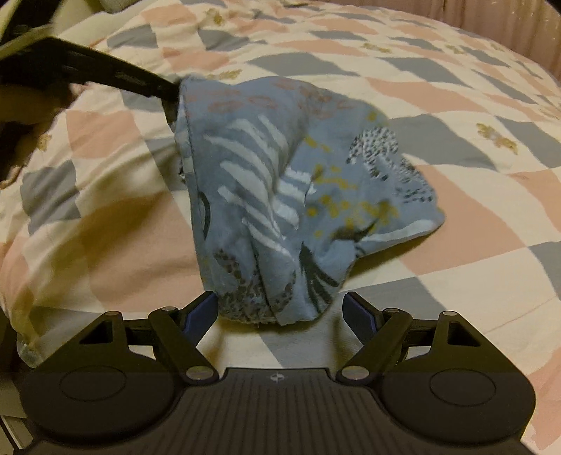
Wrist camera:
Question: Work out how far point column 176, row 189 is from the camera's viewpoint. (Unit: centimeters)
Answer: About 23.7 cm.

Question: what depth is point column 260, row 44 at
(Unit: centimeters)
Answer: About 49.0 cm.

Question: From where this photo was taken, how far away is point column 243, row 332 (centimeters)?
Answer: About 17.7 cm.

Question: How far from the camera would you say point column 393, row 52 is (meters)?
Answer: About 0.445 m.

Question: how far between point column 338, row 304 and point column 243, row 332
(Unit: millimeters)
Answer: About 72 mm.

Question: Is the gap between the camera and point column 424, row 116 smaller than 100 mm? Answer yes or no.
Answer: No.

